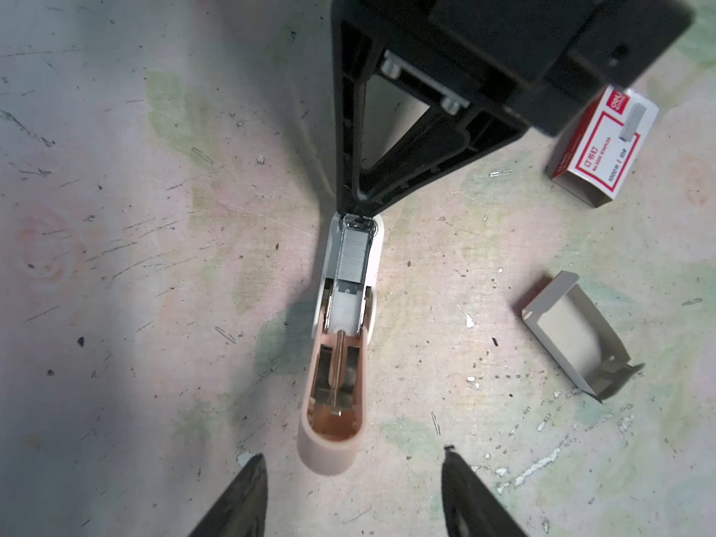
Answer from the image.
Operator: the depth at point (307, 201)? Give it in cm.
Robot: 16.0
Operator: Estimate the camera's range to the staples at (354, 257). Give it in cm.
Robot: 14.5
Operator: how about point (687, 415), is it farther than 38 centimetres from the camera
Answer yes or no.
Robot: no
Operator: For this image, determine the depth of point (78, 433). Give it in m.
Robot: 0.144
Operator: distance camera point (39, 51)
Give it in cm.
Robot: 15.2
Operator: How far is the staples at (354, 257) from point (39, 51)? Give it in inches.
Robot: 7.0
